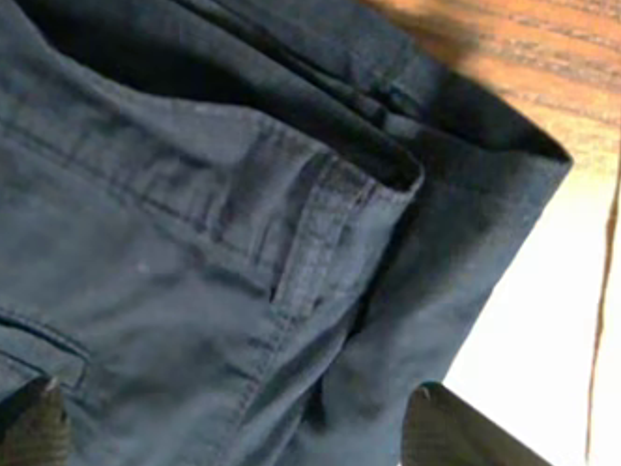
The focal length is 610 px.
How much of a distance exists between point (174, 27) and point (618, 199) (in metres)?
0.148

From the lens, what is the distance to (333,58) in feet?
0.600

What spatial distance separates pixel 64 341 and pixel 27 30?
109 millimetres

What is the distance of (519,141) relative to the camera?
0.193 meters

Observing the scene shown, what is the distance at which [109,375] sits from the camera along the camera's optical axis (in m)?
0.220

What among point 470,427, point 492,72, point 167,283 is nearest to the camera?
point 470,427

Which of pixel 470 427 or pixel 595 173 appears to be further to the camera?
pixel 595 173

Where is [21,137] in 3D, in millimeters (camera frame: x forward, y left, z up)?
(186, 94, 31)

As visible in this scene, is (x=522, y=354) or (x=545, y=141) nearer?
(x=545, y=141)

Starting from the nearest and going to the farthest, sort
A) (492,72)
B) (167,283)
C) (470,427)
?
(470,427) < (492,72) < (167,283)

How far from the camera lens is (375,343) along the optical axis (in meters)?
0.207

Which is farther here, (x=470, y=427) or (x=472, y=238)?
(x=472, y=238)

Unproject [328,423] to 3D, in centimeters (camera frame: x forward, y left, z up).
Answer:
(22.1, -0.5, -6.7)

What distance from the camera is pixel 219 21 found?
17.7cm

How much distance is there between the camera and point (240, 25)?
0.178 meters

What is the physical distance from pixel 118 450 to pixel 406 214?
138 millimetres

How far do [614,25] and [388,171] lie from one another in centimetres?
7.7

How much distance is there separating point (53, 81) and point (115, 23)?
0.027 m

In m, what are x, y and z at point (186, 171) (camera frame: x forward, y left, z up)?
(0.193, 0.040, 0.020)

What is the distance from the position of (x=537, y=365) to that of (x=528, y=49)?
0.108 meters

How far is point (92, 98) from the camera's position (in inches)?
7.17

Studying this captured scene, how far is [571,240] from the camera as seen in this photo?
0.680 feet

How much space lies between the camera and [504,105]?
0.190 m
